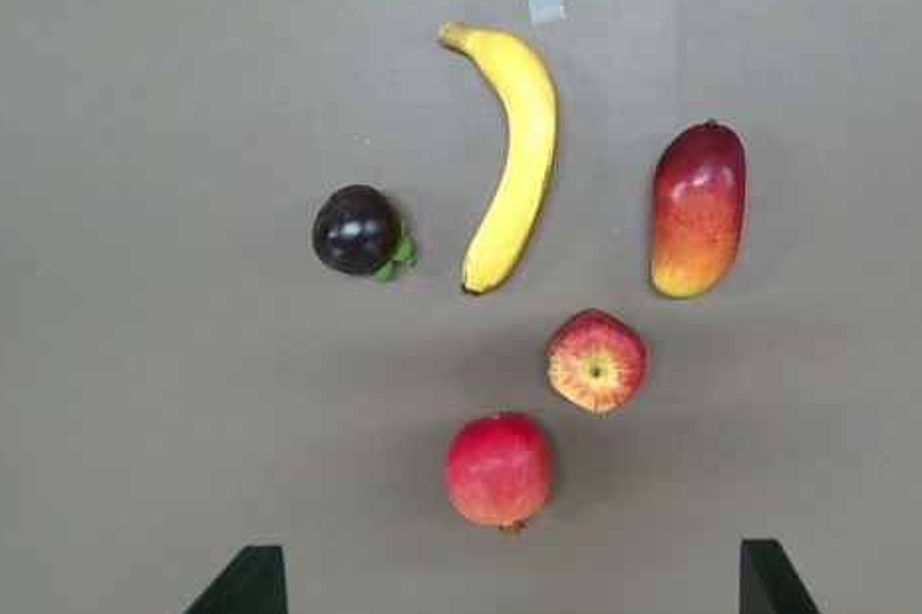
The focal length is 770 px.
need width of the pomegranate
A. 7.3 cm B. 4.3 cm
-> A.
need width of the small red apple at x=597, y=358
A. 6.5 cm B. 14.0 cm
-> A.
